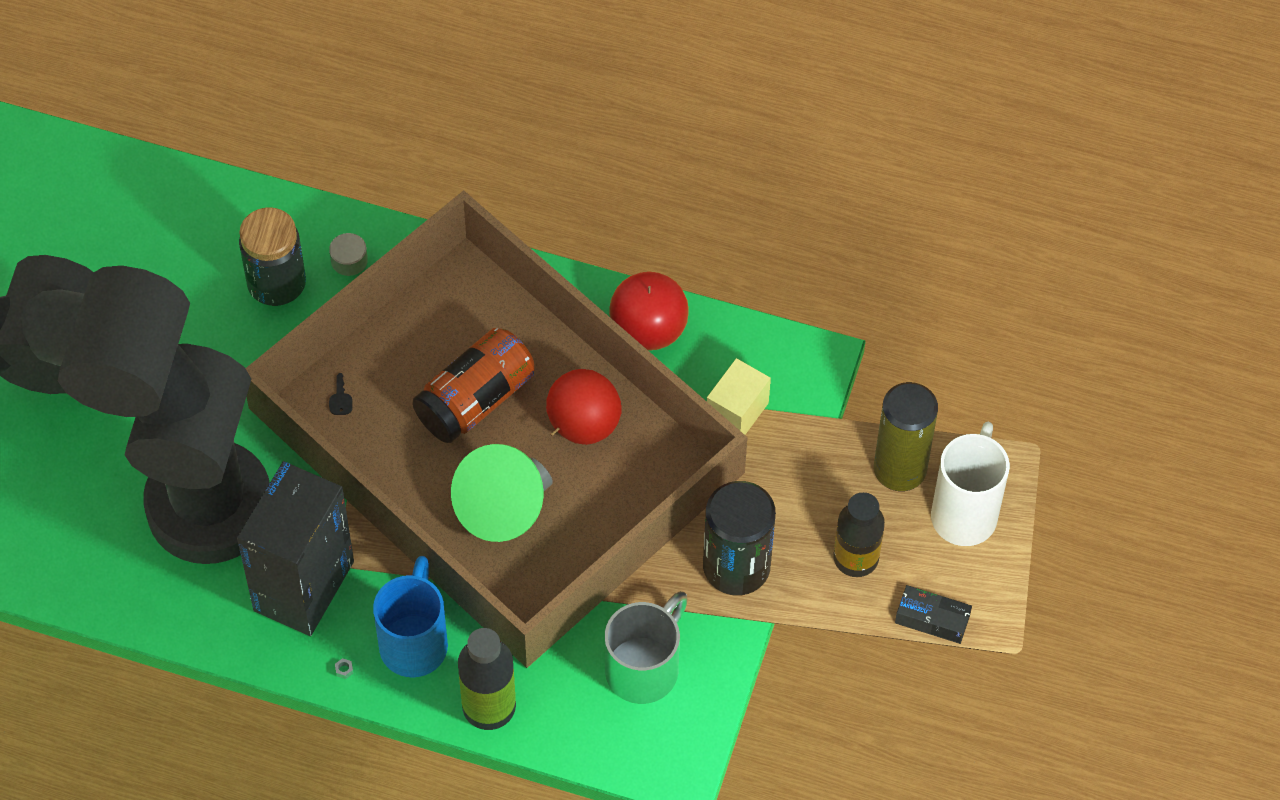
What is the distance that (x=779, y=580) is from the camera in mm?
3158

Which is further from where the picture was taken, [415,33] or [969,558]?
[415,33]

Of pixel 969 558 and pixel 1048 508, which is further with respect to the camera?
pixel 1048 508

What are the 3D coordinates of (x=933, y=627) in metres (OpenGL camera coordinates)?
(0.282, -0.218, -3.115)

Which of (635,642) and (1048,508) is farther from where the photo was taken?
(1048,508)

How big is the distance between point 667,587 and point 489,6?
1.63m

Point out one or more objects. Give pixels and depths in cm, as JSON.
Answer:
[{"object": "can", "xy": [738, 537], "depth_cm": 304.4}, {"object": "jar", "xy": [474, 385], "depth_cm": 318.9}]

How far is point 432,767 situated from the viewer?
4023 millimetres

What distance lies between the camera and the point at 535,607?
3.14 m

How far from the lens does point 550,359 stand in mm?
3273

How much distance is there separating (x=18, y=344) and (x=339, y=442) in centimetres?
33.1

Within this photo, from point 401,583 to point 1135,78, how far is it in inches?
72.26

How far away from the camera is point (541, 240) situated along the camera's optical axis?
4.40m

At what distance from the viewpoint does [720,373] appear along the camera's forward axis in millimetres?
3272

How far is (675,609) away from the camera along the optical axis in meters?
3.11

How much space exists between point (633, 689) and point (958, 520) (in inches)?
14.05

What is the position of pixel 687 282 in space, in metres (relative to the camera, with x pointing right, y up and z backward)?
(0.064, 0.158, -4.366)

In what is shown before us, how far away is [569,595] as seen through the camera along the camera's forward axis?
10.058ft
